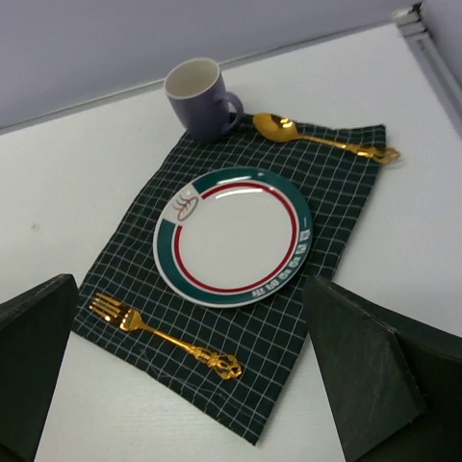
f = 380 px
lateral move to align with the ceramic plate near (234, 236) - right: 5.8 centimetres
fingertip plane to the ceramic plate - 22.8 centimetres
